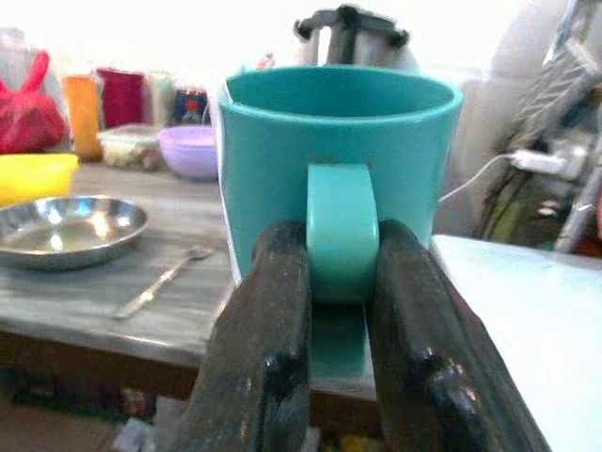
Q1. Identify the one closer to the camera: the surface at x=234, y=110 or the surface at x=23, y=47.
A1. the surface at x=234, y=110

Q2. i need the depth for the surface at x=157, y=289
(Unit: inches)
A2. approx. 14.6 in

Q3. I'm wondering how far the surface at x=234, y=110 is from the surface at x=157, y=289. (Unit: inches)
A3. approx. 12.4 in

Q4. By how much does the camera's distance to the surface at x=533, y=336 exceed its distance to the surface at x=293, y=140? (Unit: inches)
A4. approx. 11.3 in

